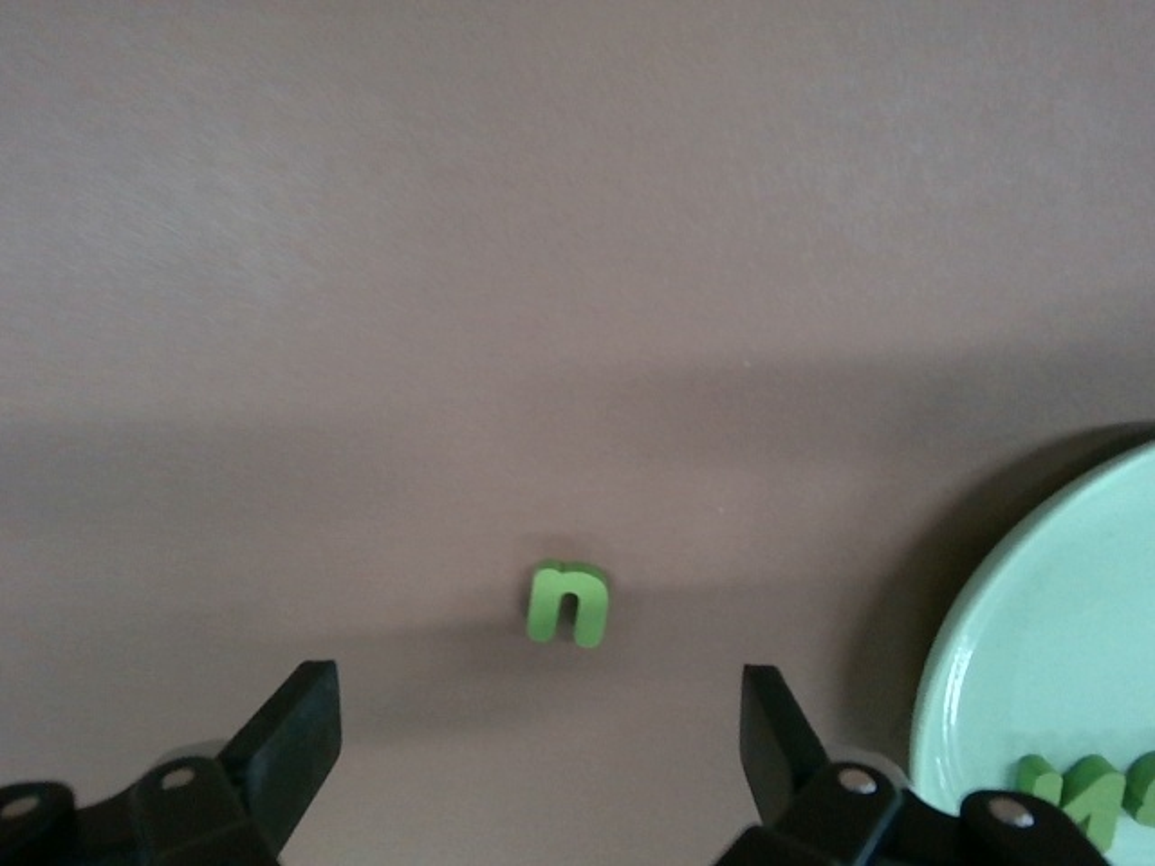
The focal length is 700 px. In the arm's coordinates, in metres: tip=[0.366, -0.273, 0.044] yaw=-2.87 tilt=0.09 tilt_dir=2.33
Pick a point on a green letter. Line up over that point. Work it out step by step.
Green letter: pixel (554, 578)
Where the gripper would land: (542, 621)
Gap right in the image ≈ 0.004 m
Gap up in the image ≈ 0.013 m
Image right, in the arm's axes = (cos(yaw), sin(yaw)) = (cos(-2.87), sin(-2.87)) = (-0.963, -0.268)
Image up, in the arm's axes = (-sin(yaw), cos(yaw)) = (0.268, -0.963)
Move = gap right * image right + gap up * image up = 0.004 * (-0.963, -0.268) + 0.013 * (0.268, -0.963) = (0.000, -0.014) m
New position = tip + move = (0.366, -0.273) + (0.000, -0.014) = (0.366, -0.287) m
Length of the move = sqrt(0.000^2 + (-0.014)^2) = 0.014 m
Lined up before the move (within 0.02 m)? 0.014 < 0.02, so yes
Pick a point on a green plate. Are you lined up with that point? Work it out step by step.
Green plate: pixel (1040, 666)
Where the gripper would land: (542, 621)
Gap right in the image ≈ 0.161 m
Gap up in the image ≈ -0.024 m
Image right, in the arm's axes = (cos(yaw), sin(yaw)) = (cos(-2.87), sin(-2.87)) = (-0.963, -0.268)
Image up, in the arm's axes = (-sin(yaw), cos(yaw)) = (0.268, -0.963)
Move = gap right * image right + gap up * image up = 0.161 * (-0.963, -0.268) + (-0.024) * (0.268, -0.963) = (-0.161, -0.020) m
New position = tip + move = (0.366, -0.273) + (-0.161, -0.020) = (0.205, -0.293) m
Length of the move = sqrt((-0.161)^2 + (-0.020)^2) = 0.162 m
Lined up (within 0.02 m)? 0.162 >= 0.02, so no
